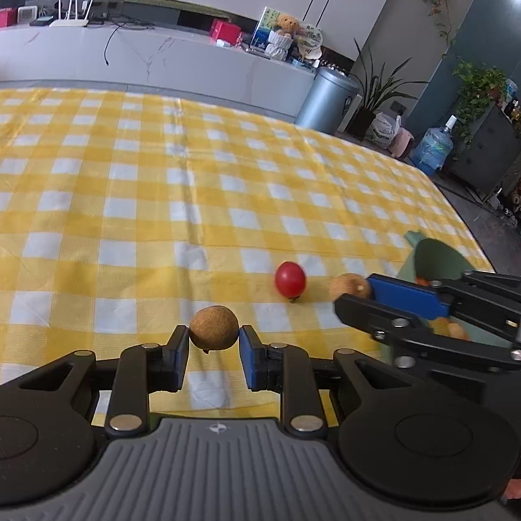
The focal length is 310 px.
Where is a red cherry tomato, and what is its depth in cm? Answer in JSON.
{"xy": [291, 278], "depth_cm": 25.5}
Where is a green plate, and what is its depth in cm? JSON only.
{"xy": [439, 260], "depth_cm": 28.4}
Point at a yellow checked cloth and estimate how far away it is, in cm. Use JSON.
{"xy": [91, 190], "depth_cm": 27.9}
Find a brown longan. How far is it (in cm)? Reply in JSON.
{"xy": [213, 327], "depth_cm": 14.8}
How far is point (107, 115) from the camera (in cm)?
37.7
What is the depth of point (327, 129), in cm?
157.1
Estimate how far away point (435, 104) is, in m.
1.925
